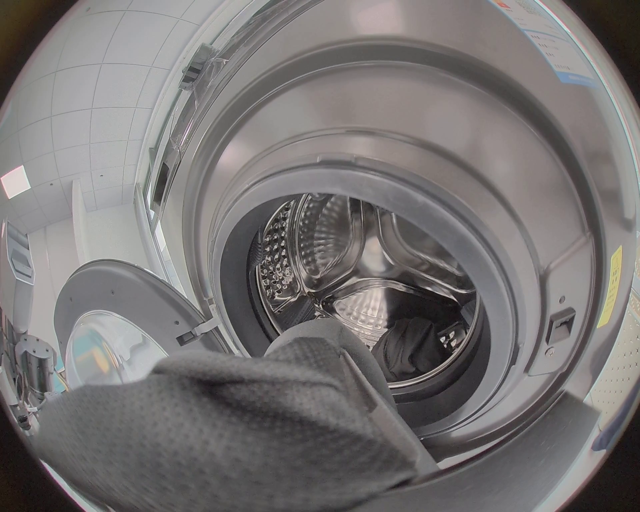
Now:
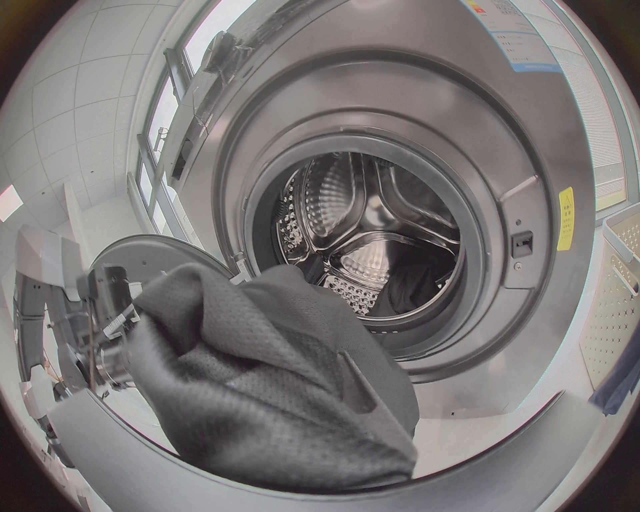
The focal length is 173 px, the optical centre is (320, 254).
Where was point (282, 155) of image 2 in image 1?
[247, 192]
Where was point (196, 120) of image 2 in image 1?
[171, 143]
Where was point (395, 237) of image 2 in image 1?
[393, 284]
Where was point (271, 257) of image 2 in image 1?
[246, 303]
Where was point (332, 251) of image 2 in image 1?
[324, 294]
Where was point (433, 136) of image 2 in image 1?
[460, 171]
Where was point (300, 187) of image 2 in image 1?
[293, 219]
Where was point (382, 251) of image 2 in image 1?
[380, 299]
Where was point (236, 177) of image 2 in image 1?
[206, 212]
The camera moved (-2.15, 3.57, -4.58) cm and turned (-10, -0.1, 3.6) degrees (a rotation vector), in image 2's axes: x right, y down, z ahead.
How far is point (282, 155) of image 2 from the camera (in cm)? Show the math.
Match in image 1: (247, 192)
Lens distortion: too large to triangulate
Estimated depth ≈ 16.0 cm
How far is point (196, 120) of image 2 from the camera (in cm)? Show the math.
Match in image 1: (171, 143)
Lens distortion: too large to triangulate
Estimated depth ≈ 17.4 cm
